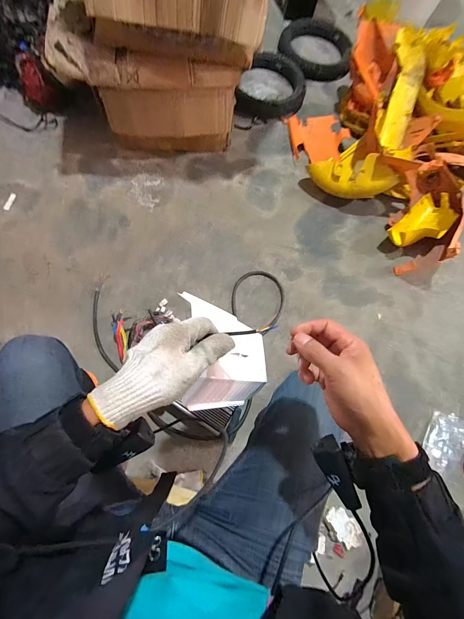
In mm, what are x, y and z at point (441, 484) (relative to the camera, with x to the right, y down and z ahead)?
(195, 163, 268)

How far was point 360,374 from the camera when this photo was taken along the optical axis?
0.935 feet

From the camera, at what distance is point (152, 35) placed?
81.1 centimetres

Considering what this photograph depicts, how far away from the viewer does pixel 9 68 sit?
125.4 cm

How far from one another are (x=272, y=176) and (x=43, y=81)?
1003 millimetres

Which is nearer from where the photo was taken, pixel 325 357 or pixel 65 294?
pixel 325 357

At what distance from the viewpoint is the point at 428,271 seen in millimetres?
1115

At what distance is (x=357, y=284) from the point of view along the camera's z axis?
1.101 m

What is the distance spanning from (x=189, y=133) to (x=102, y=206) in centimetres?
42.3

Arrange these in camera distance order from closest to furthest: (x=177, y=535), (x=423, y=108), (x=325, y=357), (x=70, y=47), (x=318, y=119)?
(x=325, y=357), (x=177, y=535), (x=70, y=47), (x=423, y=108), (x=318, y=119)

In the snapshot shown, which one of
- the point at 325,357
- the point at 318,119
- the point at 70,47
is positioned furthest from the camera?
the point at 318,119

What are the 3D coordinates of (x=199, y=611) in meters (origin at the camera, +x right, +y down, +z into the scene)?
(-0.030, 0.276, 0.264)

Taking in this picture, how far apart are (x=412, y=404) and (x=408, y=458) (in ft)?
2.915

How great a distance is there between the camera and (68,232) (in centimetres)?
105.9

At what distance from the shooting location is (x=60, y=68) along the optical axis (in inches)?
32.45

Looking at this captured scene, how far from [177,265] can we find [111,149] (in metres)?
0.594

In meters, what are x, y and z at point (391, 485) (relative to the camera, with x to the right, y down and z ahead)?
(0.151, 0.166, 0.272)

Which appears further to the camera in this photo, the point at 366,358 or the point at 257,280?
the point at 257,280

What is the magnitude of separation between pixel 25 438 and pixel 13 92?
1.686m

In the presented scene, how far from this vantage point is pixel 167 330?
31.5 centimetres

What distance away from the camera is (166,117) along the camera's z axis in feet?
3.270

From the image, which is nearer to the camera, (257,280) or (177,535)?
(177,535)

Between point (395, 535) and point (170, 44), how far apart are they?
3.848 feet
